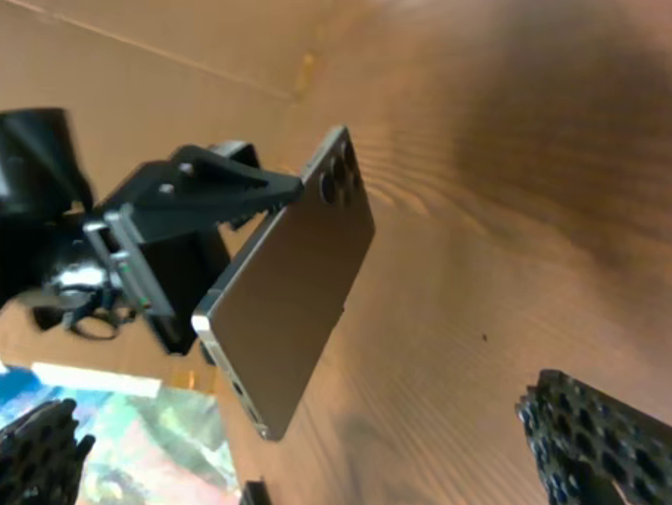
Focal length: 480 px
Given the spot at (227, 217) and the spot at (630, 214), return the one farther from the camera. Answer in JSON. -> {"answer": "spot at (630, 214)"}
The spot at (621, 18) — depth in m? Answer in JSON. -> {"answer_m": 0.291}
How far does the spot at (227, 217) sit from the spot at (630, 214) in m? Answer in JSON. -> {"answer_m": 0.202}
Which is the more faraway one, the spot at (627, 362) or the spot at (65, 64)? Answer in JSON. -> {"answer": "spot at (65, 64)"}
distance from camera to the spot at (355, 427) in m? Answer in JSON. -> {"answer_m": 0.433}
